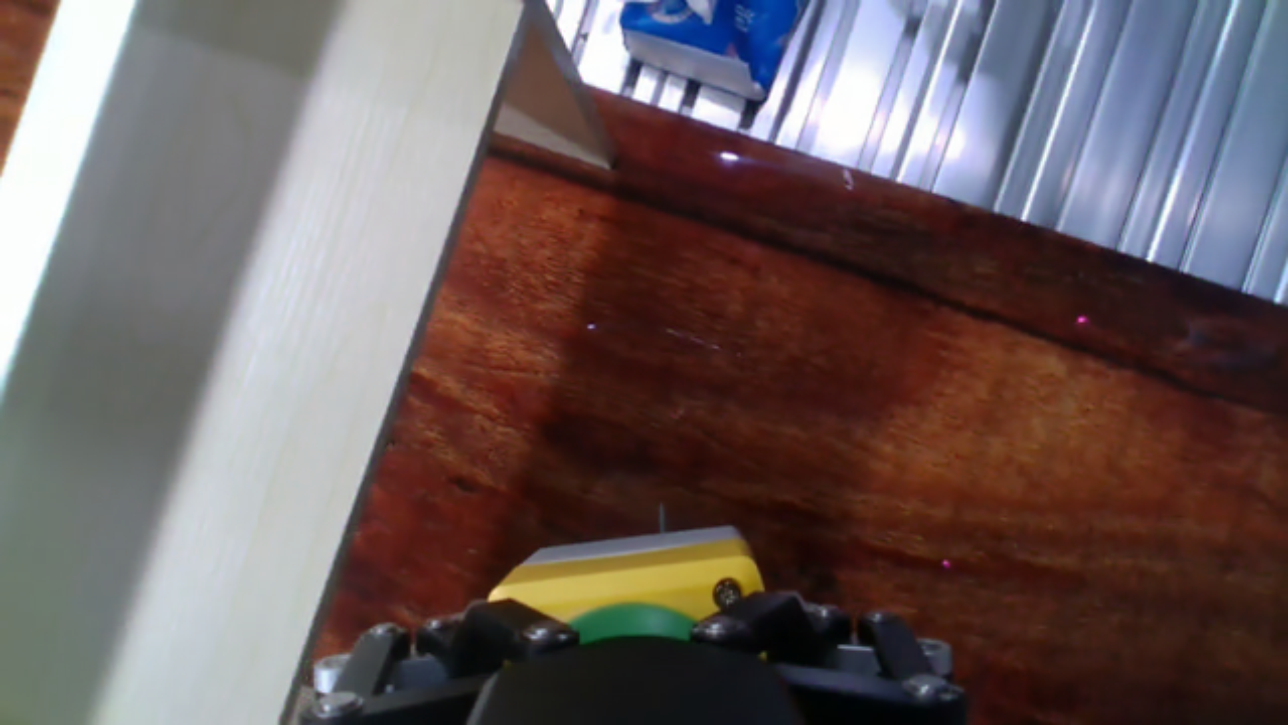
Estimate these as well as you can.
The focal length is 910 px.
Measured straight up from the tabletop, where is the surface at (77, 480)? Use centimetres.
26.0 centimetres
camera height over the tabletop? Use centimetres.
57.7 centimetres
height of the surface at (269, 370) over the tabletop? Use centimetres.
26.0 centimetres
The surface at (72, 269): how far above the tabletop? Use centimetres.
26.0 centimetres
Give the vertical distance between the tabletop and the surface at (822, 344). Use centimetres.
0.0 centimetres
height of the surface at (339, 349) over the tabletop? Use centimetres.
26.0 centimetres
